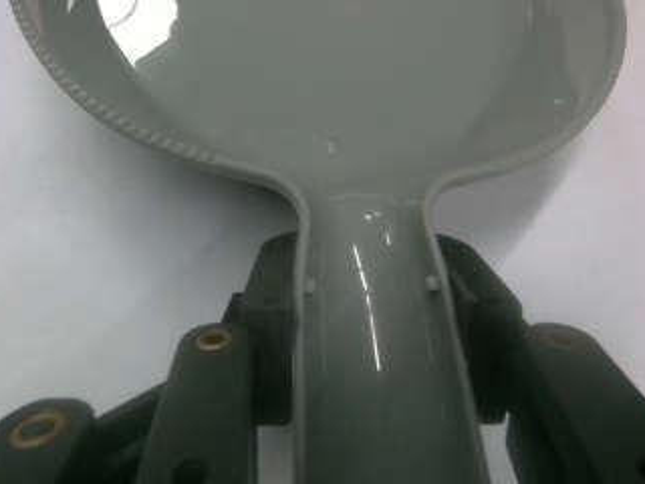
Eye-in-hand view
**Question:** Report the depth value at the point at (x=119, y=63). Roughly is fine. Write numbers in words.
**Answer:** Five inches.

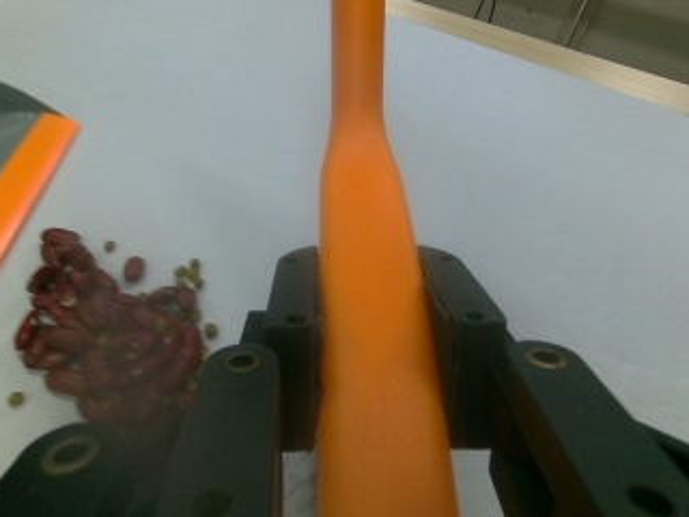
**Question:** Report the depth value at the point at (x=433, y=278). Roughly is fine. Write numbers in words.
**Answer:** Four inches.

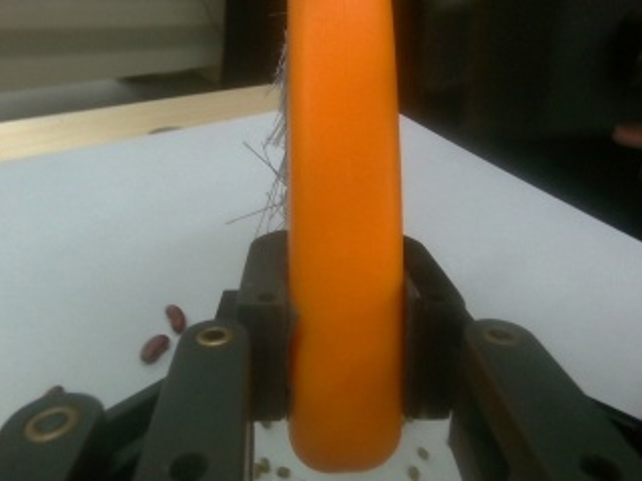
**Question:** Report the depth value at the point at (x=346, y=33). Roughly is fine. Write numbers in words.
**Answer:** Three inches.

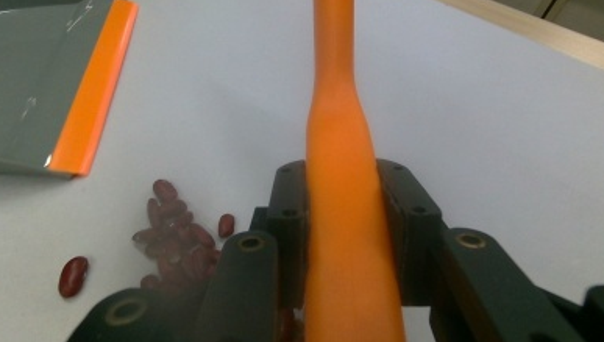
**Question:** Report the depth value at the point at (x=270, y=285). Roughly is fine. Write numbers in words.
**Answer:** Two inches.

